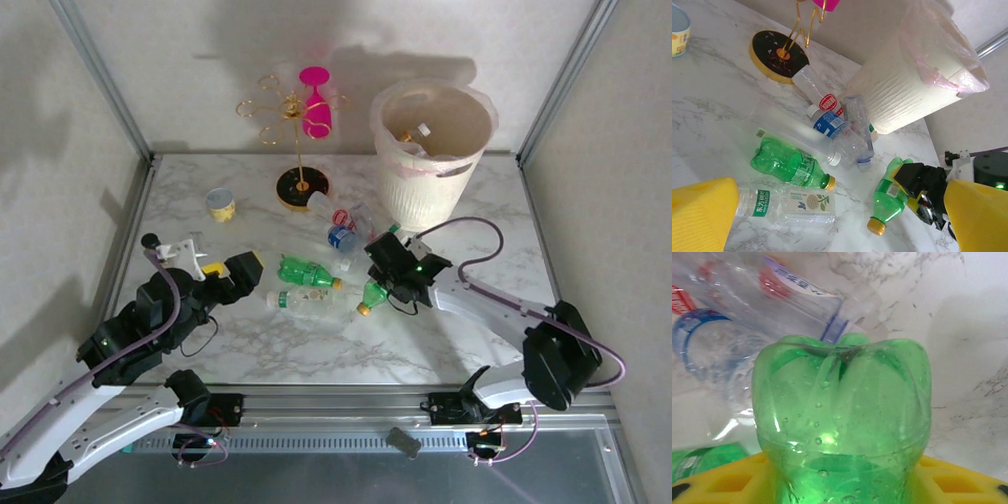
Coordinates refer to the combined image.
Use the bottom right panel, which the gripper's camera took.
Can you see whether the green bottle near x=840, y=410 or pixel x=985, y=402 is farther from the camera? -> Given the green bottle near x=840, y=410 and pixel x=985, y=402, the farther one from the lens is pixel x=985, y=402.
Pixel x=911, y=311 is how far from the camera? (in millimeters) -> The camera is separated from pixel x=911, y=311 by 177 millimeters.
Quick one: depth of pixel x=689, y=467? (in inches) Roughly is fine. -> Seen from the camera, pixel x=689, y=467 lies at a depth of 8 inches.
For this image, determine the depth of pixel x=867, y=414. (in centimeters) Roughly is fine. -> The distance between the lens and pixel x=867, y=414 is 7 centimeters.
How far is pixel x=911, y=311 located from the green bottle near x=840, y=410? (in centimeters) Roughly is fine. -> The distance separating pixel x=911, y=311 and the green bottle near x=840, y=410 is roughly 14 centimeters.
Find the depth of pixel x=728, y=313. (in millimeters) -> In this image, the depth of pixel x=728, y=313 is roughly 169 millimeters.
